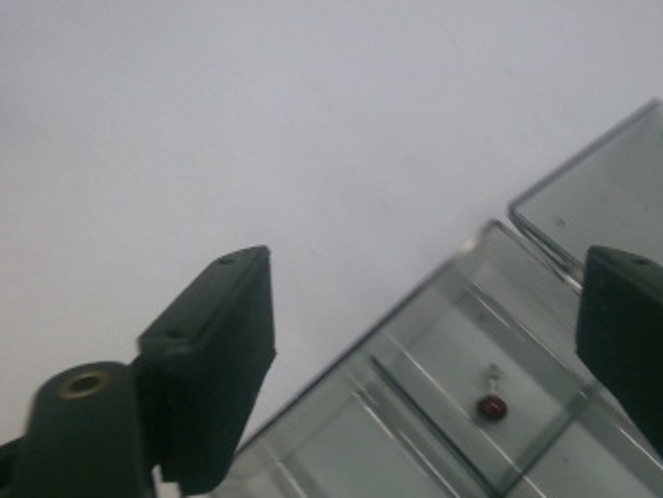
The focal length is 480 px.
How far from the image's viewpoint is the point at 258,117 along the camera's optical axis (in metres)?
0.248

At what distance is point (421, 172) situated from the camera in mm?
218

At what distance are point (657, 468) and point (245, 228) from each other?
0.606ft

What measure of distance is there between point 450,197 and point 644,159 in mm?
87

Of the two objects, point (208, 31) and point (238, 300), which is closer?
point (238, 300)

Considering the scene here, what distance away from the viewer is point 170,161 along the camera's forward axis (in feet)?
0.805

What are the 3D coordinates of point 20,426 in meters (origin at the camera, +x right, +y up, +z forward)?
(-0.122, -0.070, 0.199)

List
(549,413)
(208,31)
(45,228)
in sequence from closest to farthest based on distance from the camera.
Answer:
(549,413)
(45,228)
(208,31)

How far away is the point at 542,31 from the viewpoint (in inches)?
9.48

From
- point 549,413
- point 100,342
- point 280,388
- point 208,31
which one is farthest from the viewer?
point 208,31

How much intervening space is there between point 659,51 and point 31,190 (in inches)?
12.64

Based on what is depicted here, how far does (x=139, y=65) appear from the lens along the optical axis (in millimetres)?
280

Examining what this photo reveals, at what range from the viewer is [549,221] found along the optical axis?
19.3 cm

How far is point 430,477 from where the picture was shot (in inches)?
6.41

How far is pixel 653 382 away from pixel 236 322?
0.069 metres

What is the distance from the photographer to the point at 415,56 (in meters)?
0.249

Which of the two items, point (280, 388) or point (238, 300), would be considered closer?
point (238, 300)

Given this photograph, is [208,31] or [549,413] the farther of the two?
[208,31]

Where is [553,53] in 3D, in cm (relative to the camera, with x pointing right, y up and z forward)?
(11.3, 9.9, 23.3)

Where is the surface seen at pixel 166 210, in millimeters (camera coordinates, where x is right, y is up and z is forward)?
(-77, 18, 233)

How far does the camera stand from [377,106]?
0.239m

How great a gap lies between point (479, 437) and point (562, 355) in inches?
1.74

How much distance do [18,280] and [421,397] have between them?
0.617 ft
